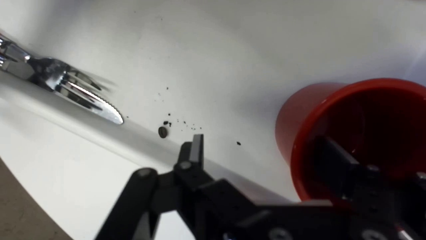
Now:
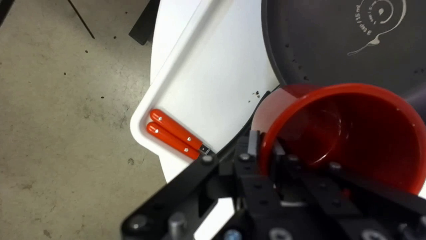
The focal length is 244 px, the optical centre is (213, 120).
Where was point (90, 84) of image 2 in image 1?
hidden
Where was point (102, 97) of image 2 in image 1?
hidden
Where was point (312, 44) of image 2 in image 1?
out of view
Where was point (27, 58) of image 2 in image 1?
out of view
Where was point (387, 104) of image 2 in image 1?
moved
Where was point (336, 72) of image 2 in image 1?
out of view
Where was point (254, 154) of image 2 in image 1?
on the gripper
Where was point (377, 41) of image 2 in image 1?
out of view
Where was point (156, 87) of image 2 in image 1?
out of view
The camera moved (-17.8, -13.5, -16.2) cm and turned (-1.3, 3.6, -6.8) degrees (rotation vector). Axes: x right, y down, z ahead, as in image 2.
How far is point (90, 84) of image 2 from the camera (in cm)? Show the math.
Same point in image 1: hidden, so can't triangulate
Depth by eye: about 110.8 cm
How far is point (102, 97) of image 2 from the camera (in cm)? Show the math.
Same point in image 1: hidden, so can't triangulate
Depth by eye: about 111.9 cm
